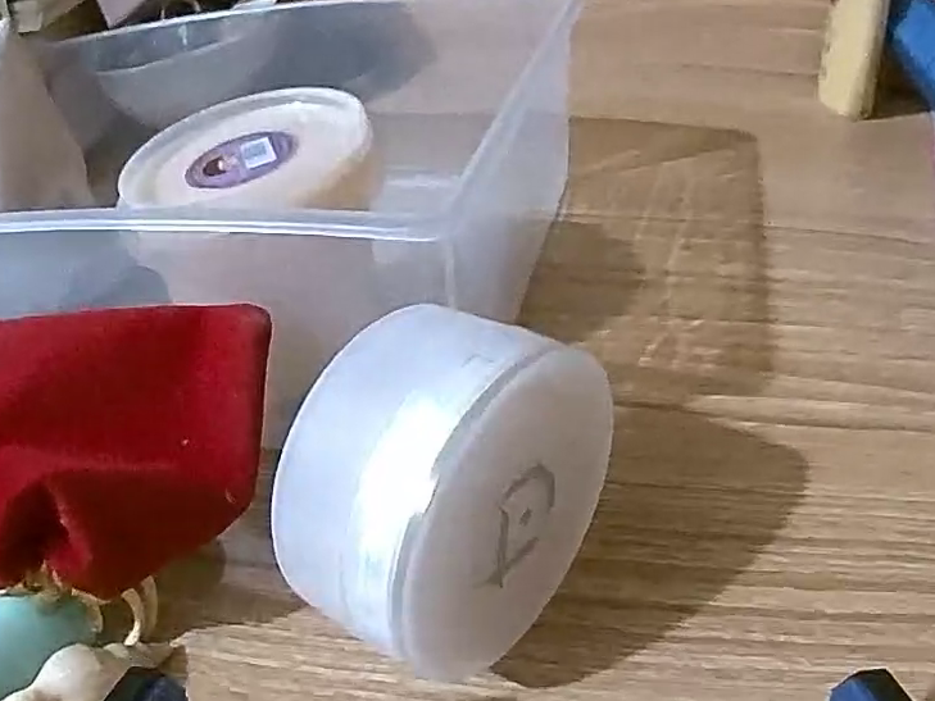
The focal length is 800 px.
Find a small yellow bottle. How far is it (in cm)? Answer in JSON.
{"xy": [858, 9], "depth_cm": 28.0}
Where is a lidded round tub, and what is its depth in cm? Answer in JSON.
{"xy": [249, 150], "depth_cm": 18.2}
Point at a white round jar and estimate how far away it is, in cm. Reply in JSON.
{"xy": [441, 483], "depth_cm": 11.4}
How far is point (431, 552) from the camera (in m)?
0.12
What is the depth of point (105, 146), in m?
0.33
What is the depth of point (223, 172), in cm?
17.6
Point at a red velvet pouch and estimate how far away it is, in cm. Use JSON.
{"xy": [95, 432], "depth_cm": 14.2}
